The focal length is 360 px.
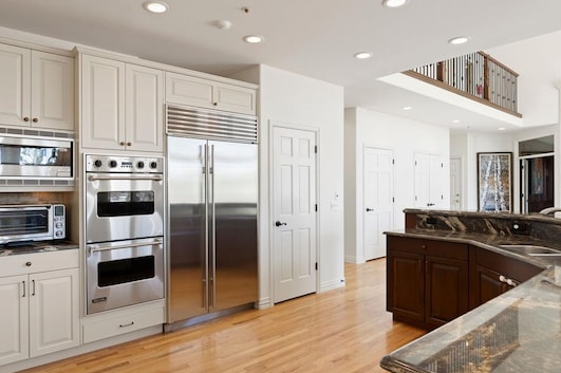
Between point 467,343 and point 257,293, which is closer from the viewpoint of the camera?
point 467,343

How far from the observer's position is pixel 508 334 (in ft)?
3.49

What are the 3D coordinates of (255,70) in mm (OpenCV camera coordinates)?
(-287, -1299, 4101)

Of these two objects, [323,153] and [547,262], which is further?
[323,153]

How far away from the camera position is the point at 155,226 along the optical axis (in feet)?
10.7

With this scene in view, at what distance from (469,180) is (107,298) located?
29.5ft

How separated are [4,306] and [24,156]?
111 cm

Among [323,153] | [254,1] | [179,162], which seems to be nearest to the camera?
[254,1]

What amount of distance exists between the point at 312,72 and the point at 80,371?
12.2 feet

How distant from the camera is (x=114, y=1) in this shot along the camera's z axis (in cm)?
264

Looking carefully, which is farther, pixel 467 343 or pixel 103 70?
pixel 103 70

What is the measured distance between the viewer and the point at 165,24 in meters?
3.05

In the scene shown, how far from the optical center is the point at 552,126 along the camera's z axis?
29.3 feet

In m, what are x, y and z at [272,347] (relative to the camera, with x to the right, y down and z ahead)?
(-0.07, 1.34, 3.02)

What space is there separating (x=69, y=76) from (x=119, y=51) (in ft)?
2.63

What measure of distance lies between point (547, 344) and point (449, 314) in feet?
7.72

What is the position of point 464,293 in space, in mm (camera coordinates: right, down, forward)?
(1504, 875, 3016)

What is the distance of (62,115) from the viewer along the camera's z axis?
116 inches

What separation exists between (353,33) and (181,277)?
8.96ft

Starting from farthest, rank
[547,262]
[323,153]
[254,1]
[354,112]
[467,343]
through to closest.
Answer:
[354,112] > [323,153] > [254,1] > [547,262] > [467,343]

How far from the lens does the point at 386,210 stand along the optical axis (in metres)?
6.75

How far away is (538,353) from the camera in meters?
0.95

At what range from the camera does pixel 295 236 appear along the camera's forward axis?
172 inches
